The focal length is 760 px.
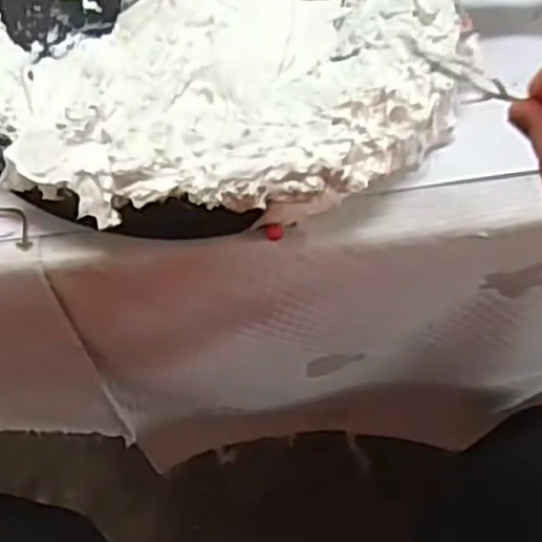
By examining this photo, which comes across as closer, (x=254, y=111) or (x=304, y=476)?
(x=254, y=111)

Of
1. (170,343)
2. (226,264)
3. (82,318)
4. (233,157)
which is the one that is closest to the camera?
(233,157)

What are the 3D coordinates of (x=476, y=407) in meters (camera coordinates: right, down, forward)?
(0.171, 0.114, 0.650)

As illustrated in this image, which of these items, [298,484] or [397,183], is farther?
[298,484]

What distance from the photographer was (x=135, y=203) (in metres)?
0.330

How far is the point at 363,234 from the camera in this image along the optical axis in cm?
36.8

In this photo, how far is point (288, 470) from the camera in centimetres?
98.2

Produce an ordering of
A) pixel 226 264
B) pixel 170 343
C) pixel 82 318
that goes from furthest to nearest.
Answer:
pixel 170 343
pixel 82 318
pixel 226 264

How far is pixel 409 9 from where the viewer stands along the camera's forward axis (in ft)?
1.198

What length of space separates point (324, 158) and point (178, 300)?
0.403ft

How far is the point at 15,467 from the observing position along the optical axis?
3.273ft

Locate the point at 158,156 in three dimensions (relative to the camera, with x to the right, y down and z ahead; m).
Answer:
(-0.049, -0.050, 0.327)

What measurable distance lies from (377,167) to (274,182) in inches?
1.91

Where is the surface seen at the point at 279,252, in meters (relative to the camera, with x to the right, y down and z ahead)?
(0.004, -0.009, 0.368)

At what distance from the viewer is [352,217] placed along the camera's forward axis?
36.9 cm

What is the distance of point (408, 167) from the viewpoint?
0.374 meters

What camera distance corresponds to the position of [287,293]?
405mm

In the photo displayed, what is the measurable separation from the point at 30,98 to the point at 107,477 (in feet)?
2.569

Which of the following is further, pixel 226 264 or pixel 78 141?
pixel 226 264

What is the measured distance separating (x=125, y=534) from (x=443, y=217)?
79.5cm

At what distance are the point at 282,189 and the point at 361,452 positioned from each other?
1.660 feet

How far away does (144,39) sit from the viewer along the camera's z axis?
362mm

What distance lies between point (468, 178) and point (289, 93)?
9.7 cm
